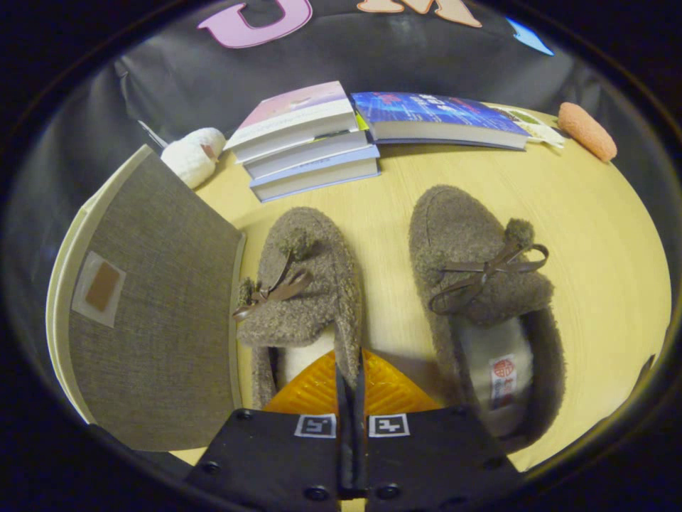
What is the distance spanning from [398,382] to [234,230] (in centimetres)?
25.0

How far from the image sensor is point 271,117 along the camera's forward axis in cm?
25.6

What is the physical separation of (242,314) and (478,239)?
0.160m

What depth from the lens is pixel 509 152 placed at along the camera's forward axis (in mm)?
262

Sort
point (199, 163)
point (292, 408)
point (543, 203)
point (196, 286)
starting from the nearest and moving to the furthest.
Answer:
point (292, 408), point (196, 286), point (543, 203), point (199, 163)

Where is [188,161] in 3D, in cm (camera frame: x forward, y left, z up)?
(32.7, 28.2, 20.2)

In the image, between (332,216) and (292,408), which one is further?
(332,216)

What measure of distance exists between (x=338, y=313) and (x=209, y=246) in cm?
15.5

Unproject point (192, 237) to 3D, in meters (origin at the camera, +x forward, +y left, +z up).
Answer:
(0.180, 0.134, 0.021)

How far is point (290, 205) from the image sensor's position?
291mm

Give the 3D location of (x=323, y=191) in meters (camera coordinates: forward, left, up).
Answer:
(0.289, 0.023, 0.095)

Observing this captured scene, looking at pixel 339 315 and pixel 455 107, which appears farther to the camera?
pixel 455 107

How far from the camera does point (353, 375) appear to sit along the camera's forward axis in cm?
10.5

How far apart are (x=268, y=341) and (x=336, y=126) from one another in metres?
0.254

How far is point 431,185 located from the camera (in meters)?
0.257

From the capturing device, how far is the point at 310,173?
272mm

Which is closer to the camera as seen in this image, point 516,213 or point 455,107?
point 516,213

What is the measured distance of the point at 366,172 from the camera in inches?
10.99

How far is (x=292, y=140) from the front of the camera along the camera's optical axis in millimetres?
241

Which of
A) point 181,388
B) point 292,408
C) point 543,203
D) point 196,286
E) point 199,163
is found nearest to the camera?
point 292,408

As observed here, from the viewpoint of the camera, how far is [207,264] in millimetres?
198

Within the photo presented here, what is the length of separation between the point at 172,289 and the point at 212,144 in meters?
0.393

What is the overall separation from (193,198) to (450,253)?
8.69 inches
